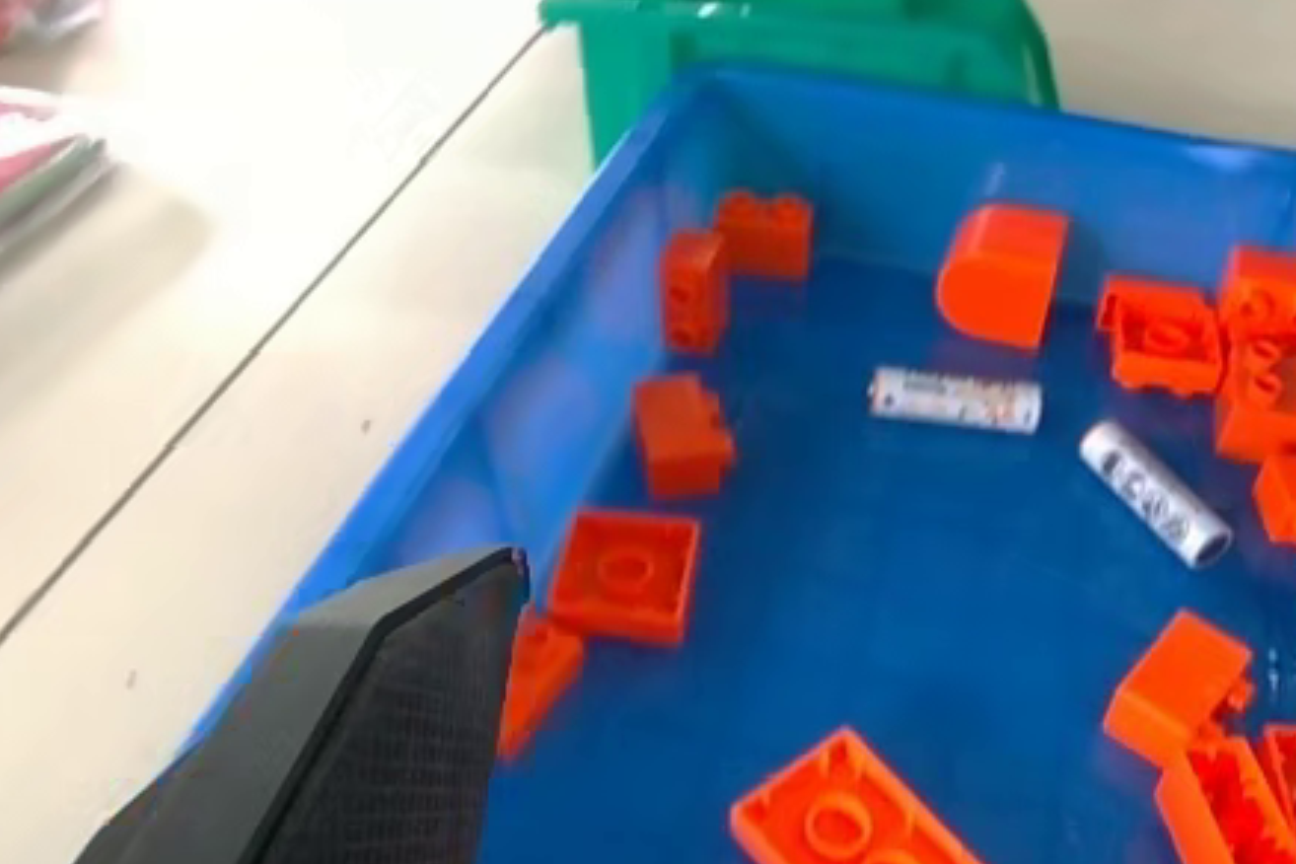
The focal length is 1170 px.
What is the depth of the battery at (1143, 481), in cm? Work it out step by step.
Real size ≈ 4.5 cm
Edge pixels: (1091, 429), (1218, 557)
Apparent size = √((1218 - 1091)² + (557 - 429)²) = 180 px
Distance from the camera = focal length · real size / apparent size = 1170 · 4.5 / 180 = 29.2 cm
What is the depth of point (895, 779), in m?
0.22
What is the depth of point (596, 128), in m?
0.36
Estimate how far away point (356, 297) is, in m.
0.35
